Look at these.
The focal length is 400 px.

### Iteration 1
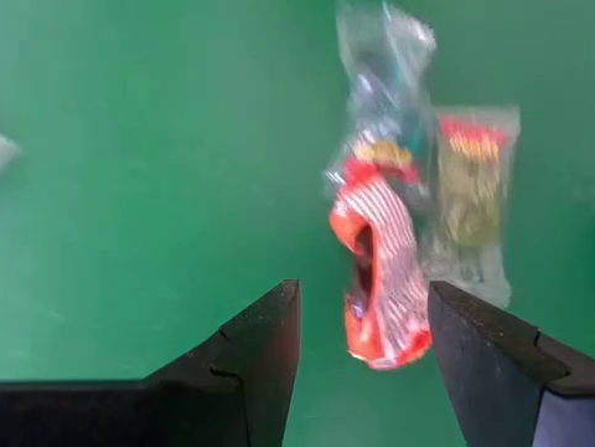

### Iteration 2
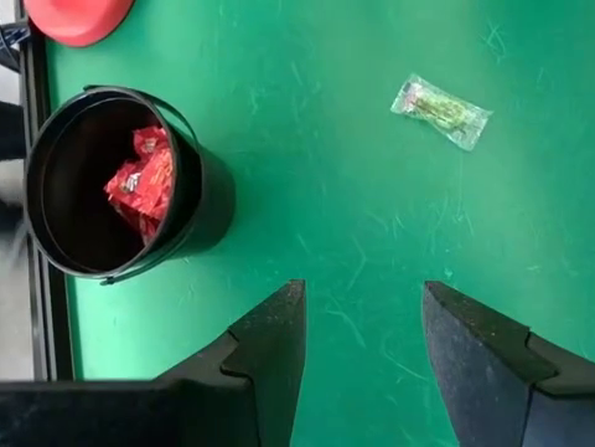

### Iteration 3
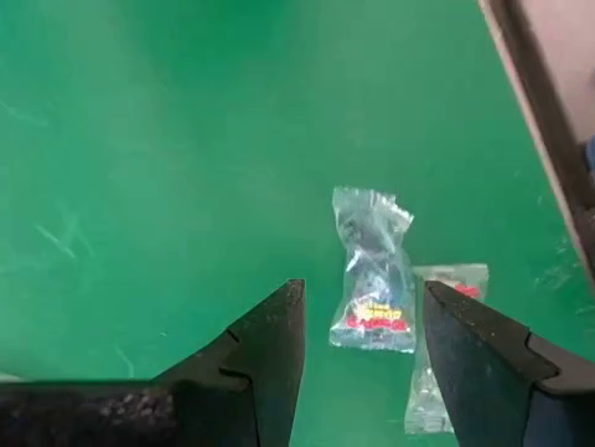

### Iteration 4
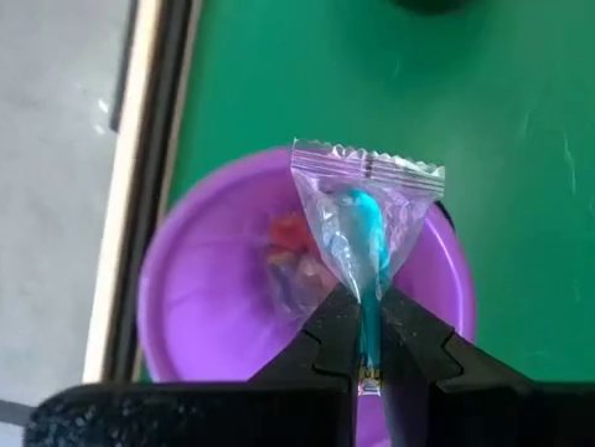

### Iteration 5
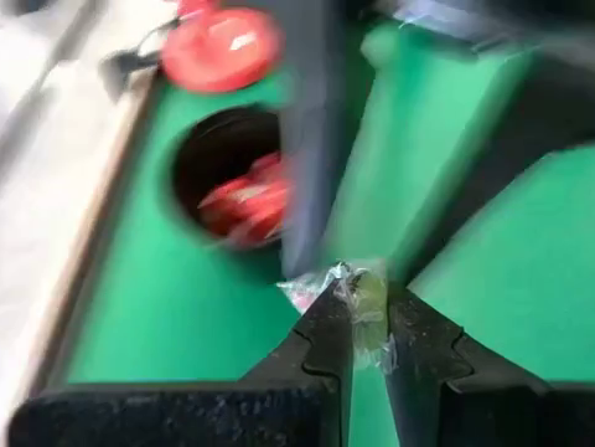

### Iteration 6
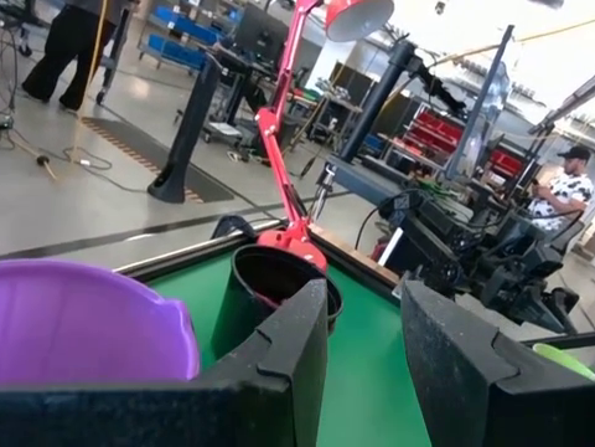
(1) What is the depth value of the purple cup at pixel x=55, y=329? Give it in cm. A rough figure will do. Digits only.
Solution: 32
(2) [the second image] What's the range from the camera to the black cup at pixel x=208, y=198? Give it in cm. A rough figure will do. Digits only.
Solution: 34
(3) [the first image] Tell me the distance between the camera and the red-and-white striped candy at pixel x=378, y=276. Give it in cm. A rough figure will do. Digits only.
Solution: 13
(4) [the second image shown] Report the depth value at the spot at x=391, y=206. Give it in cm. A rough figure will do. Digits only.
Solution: 35
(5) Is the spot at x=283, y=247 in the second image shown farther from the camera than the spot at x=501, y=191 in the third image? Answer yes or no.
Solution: yes
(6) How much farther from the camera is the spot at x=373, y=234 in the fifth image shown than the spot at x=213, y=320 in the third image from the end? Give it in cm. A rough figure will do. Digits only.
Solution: 16
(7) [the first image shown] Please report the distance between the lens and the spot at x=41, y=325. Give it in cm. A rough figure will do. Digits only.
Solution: 15
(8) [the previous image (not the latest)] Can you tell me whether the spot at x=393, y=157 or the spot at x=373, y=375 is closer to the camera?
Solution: spot at x=373, y=375
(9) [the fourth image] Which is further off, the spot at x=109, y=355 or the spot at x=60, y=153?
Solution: spot at x=60, y=153
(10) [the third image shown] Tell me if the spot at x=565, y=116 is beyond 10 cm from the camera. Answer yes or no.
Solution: yes
